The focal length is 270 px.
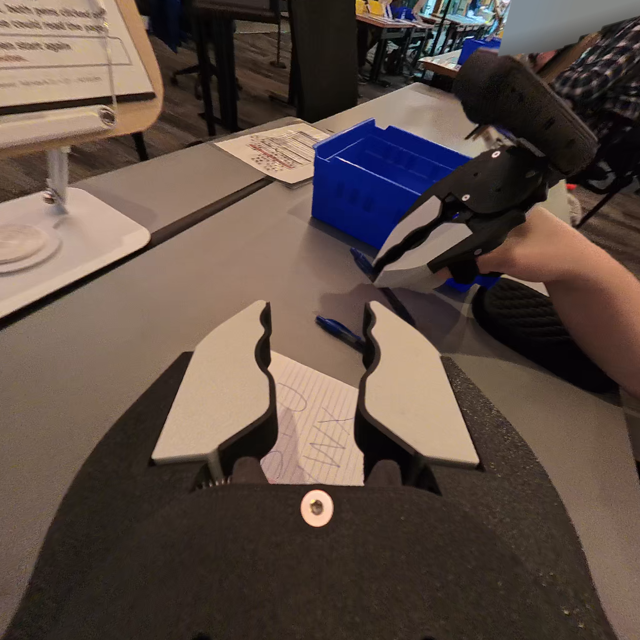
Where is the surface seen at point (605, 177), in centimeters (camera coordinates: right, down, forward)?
(173.1, -86.4, 162.8)

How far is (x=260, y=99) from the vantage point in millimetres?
2855

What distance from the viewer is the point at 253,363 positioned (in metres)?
0.087

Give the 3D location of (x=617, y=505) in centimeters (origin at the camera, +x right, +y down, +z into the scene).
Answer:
(26.9, 16.7, 24.3)

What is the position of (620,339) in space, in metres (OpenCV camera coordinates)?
(0.311, 0.020, 0.278)

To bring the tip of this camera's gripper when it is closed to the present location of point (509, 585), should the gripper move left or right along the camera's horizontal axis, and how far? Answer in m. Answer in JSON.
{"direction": "right", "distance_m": 0.030}

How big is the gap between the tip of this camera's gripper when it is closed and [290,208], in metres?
0.347

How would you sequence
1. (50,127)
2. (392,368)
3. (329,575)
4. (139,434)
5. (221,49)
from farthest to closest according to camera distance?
1. (221,49)
2. (50,127)
3. (392,368)
4. (139,434)
5. (329,575)

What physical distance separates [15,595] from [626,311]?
510mm

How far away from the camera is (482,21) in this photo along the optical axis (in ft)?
13.927

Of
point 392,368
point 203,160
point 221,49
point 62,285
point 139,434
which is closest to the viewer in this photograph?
point 139,434

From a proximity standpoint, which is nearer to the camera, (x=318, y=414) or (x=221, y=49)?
(x=318, y=414)

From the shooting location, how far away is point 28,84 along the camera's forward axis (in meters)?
0.190

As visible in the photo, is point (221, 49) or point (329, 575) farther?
point (221, 49)

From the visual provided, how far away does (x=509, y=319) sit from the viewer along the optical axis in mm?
341

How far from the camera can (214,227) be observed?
0.375 m

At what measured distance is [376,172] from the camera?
20.40 inches

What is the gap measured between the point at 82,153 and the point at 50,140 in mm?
2163

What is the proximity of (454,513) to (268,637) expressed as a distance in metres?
0.035

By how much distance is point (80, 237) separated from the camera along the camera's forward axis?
31.4cm

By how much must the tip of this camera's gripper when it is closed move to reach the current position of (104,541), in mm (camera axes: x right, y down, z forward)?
(-37, 47, -97)

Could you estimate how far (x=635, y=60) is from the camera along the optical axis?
1.195 meters

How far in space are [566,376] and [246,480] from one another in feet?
1.332

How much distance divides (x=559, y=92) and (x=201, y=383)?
2070mm

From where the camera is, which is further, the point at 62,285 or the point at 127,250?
the point at 127,250

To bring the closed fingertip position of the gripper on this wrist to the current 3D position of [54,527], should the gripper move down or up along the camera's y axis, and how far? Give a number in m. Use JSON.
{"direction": "down", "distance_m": 0.046}

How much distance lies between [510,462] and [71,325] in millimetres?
336
